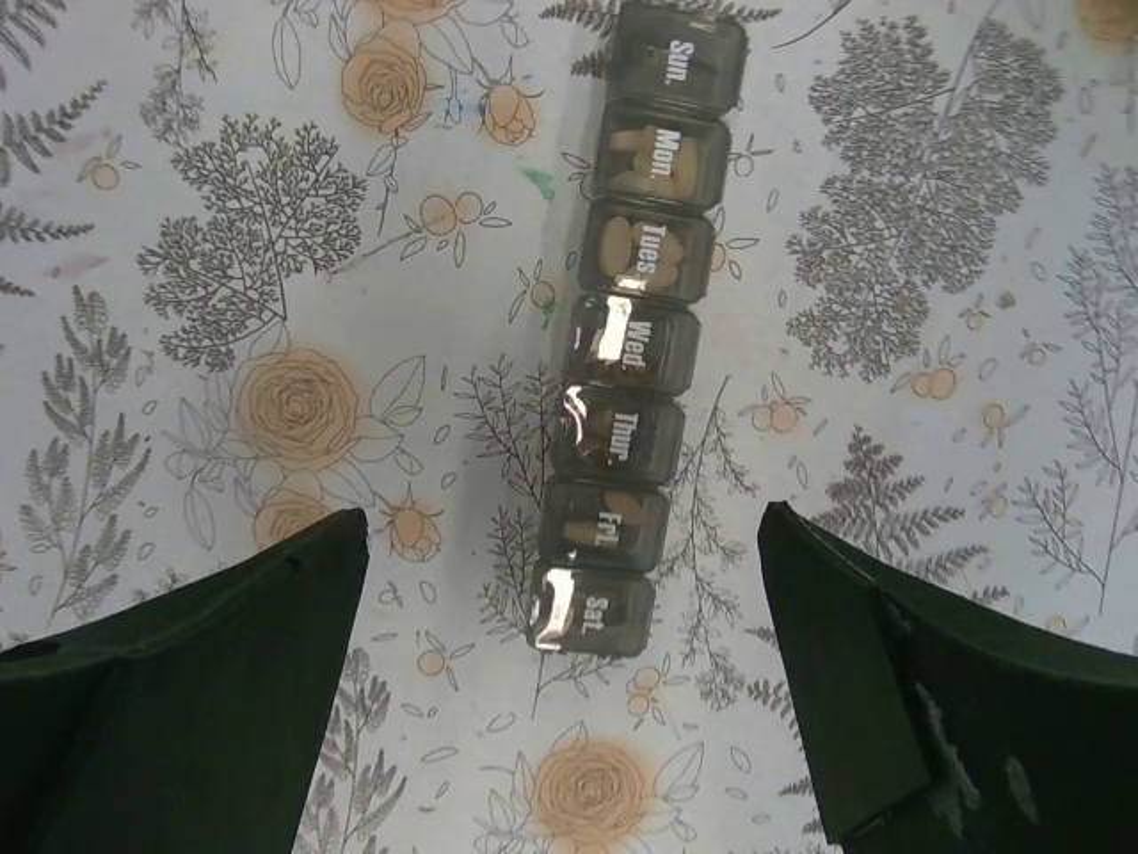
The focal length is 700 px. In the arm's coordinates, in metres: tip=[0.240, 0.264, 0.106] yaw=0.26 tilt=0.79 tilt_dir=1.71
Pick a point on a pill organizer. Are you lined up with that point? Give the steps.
Pill organizer: pixel (678, 61)
Spot straight below the gripper: (535, 468)
Offset right in the image ≈ 0.040 m
Offset up in the image ≈ 0.124 m
Image right, in the arm's axes = (cos(yaw), sin(yaw)) = (cos(0.26), sin(0.26)) = (0.966, 0.257)
Image up, in the arm's axes = (-sin(yaw), cos(yaw)) = (-0.257, 0.966)
Move = offset right · image right + offset up · image up = 0.040 · (0.966, 0.257) + 0.124 · (-0.257, 0.966) = (0.007, 0.130) m
Target = tip + move = (0.240, 0.264) + (0.007, 0.130) = (0.247, 0.394) m
Distance to move = √(0.007² + 0.130²) = 0.130 m
Lined up (within 0.02 m)? 0.130 ≥ 0.02, so no
